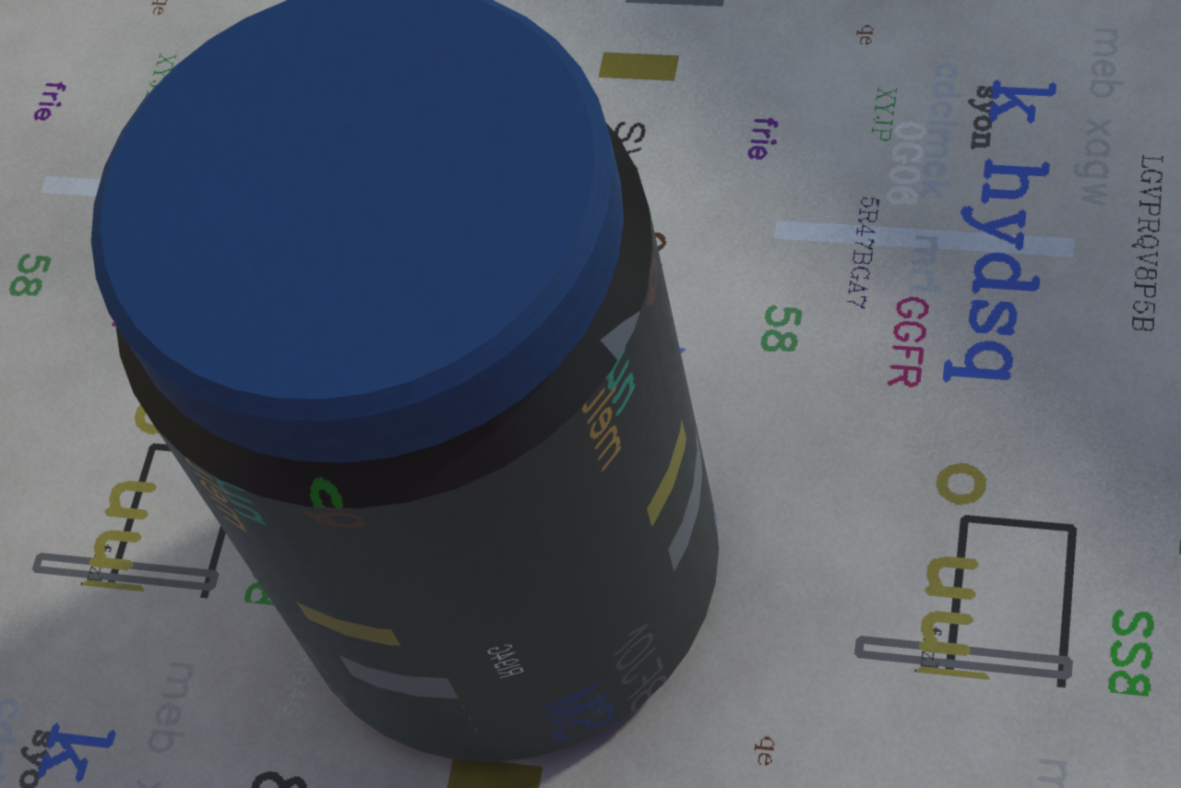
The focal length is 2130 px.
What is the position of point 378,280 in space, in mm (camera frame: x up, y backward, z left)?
(14, -270, 27)

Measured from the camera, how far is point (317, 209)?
27.7 centimetres

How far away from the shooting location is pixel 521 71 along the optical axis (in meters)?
0.28

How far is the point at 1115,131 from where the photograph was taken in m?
0.41

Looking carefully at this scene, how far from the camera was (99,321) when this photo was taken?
0.42 meters

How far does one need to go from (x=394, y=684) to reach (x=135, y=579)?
0.265ft

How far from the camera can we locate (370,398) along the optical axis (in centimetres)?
26.2

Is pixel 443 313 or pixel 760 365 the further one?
pixel 760 365

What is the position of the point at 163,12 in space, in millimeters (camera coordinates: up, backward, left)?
(83, -462, 93)

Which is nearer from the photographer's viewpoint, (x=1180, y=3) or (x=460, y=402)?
(x=460, y=402)

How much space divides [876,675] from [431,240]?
5.21 inches

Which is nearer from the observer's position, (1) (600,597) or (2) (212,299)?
(2) (212,299)

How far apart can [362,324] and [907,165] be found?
176 mm

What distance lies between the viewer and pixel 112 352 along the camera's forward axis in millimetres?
420

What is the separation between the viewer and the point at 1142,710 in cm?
35.3

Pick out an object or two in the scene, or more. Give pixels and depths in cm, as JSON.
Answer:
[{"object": "jar", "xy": [419, 363], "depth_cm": 26.3}]

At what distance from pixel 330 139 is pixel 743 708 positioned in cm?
13.3

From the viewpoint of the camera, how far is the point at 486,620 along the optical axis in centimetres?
31.1
